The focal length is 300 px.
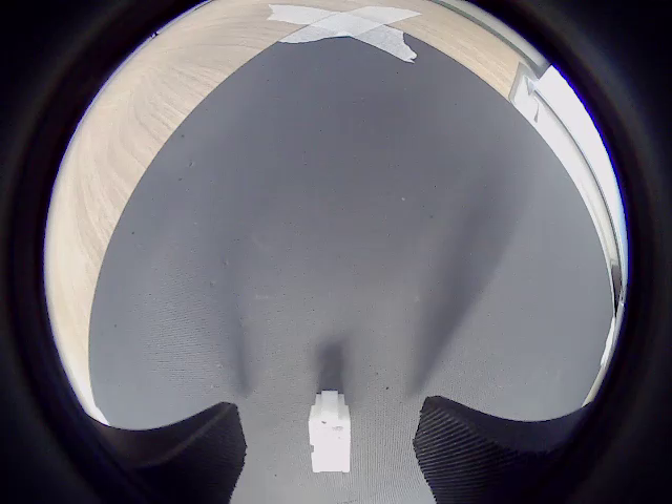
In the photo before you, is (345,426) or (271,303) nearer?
(345,426)

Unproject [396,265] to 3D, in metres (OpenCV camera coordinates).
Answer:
(0.019, 0.002, 0.097)

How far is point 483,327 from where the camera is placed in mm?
97

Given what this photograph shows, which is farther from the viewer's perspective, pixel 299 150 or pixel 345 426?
pixel 299 150

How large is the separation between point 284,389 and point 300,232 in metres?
0.054

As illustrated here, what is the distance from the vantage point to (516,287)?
0.098m

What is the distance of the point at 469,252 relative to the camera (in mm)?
99

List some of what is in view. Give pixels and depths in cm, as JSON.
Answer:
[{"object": "terminal", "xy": [330, 431], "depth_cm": 7.1}]

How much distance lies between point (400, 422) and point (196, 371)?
8.0 cm

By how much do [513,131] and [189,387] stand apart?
190mm

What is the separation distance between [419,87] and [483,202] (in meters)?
0.058

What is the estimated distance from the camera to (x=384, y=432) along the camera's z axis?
3.65 inches

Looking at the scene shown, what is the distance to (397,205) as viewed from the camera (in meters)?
0.099

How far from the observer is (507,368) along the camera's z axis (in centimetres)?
9.6

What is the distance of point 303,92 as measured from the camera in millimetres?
102

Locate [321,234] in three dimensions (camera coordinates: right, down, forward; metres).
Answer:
(-0.006, -0.008, 0.097)

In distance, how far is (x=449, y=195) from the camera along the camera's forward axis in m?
0.100
